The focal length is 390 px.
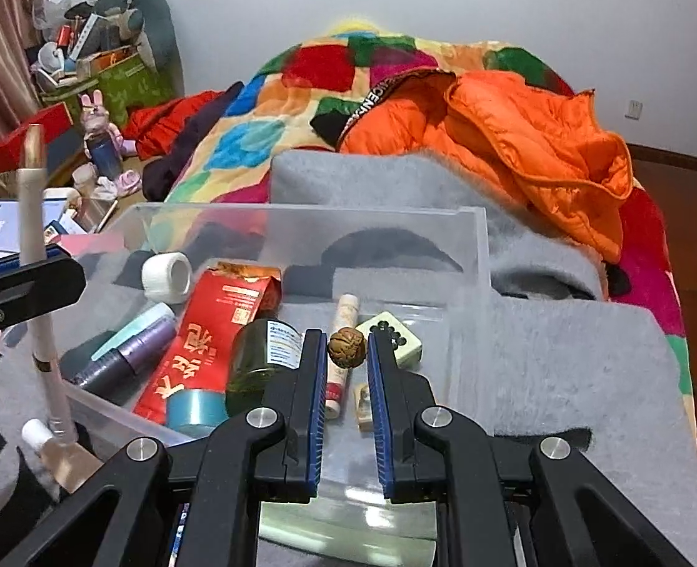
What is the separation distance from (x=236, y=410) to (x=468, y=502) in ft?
0.427

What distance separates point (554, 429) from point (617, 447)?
0.138ft

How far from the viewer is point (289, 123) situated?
648 millimetres

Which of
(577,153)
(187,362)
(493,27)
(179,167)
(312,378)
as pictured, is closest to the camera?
(312,378)

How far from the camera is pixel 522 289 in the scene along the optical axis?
1.144 feet

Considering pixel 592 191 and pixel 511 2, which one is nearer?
pixel 592 191

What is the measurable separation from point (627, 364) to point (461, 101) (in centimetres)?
32.6

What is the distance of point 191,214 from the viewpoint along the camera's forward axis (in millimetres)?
254

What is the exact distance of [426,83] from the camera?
440 millimetres

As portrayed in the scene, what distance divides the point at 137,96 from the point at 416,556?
187.2 cm

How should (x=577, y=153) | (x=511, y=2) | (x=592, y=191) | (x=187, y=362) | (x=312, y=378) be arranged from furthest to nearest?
(x=511, y=2)
(x=577, y=153)
(x=592, y=191)
(x=187, y=362)
(x=312, y=378)

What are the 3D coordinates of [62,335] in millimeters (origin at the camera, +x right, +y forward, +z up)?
(-240, 258, -50)

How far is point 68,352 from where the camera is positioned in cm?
24.6

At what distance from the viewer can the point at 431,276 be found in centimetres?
23.7

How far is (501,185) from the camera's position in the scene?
37.9cm

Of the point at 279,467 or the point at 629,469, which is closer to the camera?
the point at 279,467

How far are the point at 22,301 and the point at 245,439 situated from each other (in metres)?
0.093

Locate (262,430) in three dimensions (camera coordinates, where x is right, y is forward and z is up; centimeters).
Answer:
(-1.8, 7.7, -3.1)

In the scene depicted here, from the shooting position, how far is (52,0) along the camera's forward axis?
119.1 centimetres

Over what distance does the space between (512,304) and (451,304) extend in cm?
4.3

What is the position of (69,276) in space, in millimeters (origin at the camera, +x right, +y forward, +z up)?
(-103, 116, 0)

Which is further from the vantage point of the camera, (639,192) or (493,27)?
(493,27)

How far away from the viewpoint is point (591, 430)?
6.57 inches
